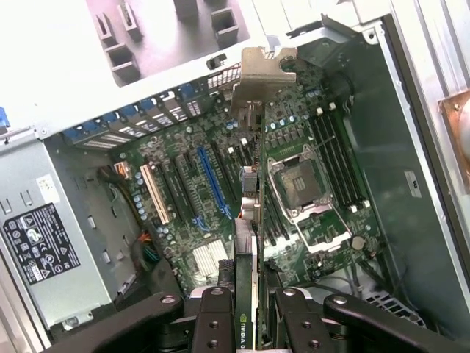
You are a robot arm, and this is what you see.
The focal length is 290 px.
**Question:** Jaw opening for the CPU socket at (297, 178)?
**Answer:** about 7.9 centimeters

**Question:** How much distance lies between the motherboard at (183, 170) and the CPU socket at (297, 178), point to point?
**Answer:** about 16.4 centimeters

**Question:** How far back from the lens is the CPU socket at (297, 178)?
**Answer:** about 41.8 centimeters

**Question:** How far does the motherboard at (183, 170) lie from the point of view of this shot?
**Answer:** about 41.1 centimeters

